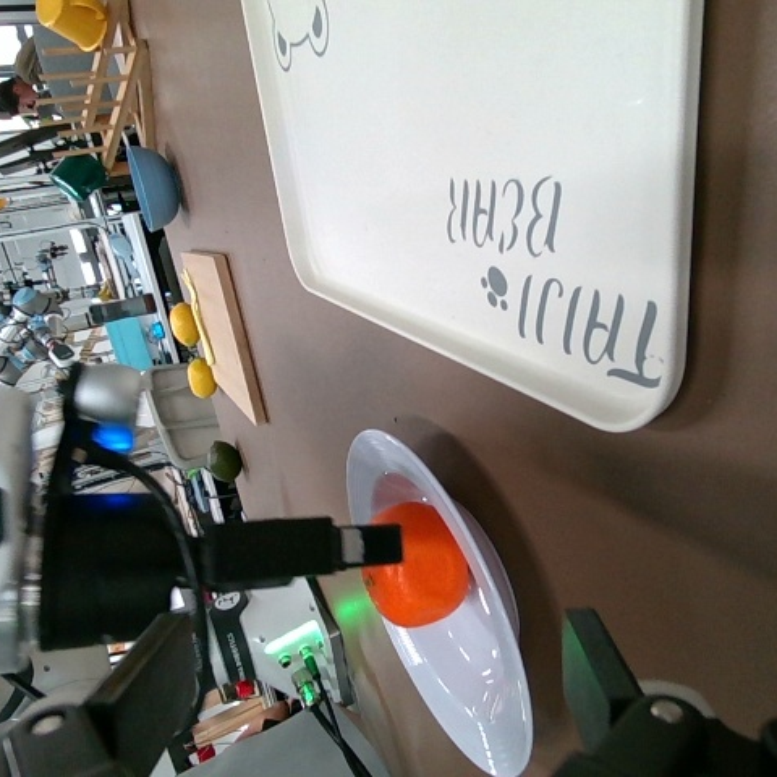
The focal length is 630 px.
Compute the lateral displacement of the plate located at (x=462, y=659) from the center of the fingertips. (Unit: millimetres) A rough figure will do. right by 40 millimeters
Is the separation between the orange located at (x=415, y=591) and the tool tip below 300 millimeters? (Y/N) Y
How far forward, along the gripper's axis, is the plate located at (x=462, y=659) from the tips of the jaws? (Unit: millimetres) A rough figure will do. approx. 237 millimeters
Gripper vs the plate located at (x=462, y=659) in the camera picture: move up or move down to point straight at it? down
